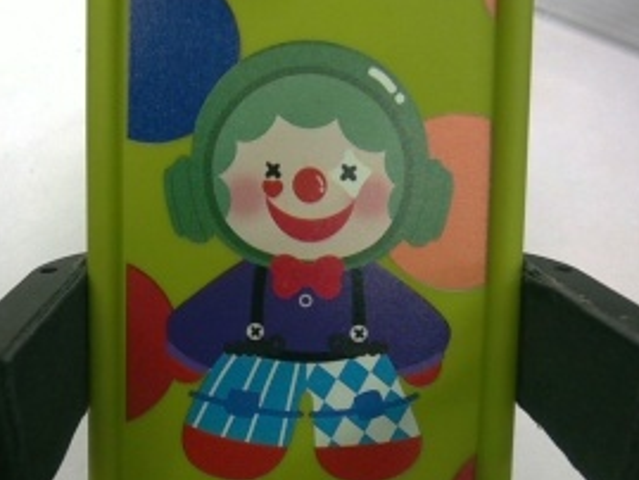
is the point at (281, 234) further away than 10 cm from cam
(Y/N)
N

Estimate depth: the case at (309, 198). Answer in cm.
8.1 cm

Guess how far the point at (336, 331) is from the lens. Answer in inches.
3.3 in

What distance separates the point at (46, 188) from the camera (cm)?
19.7 cm

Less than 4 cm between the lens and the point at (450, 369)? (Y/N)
N

